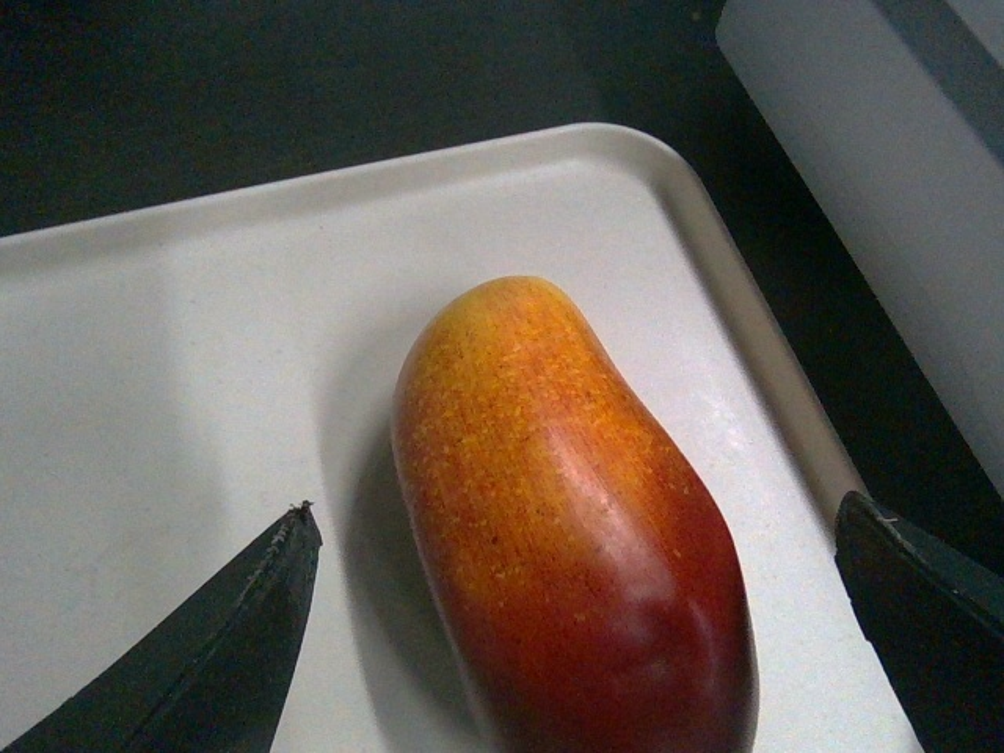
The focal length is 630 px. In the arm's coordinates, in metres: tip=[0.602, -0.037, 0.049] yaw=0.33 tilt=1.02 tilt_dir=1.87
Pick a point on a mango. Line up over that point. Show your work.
Mango: at (576, 549)
Spot straight below the gripper: (571, 534)
Offset right in the picture ≈ 0.001 m
Offset up in the picture ≈ -0.003 m
Picture right, in the arm's axes = (cos(yaw), sin(yaw)) = (cos(0.33), sin(0.33)) = (0.946, 0.324)
Picture up, in the arm's axes = (-sin(yaw), cos(yaw)) = (-0.324, 0.946)
Move = offset right × picture right + offset up × picture up = 0.001 × (0.946, 0.324) + (-0.003) × (-0.324, 0.946) = (0.002, -0.003) m
New position = tip + move = (0.602, -0.037) + (0.002, -0.003) = (0.604, -0.040) m
Distance to move = √(0.002² + (-0.003)²) = 0.004 m
Already lined up (within 0.02 m)? 0.004 < 0.02, so yes
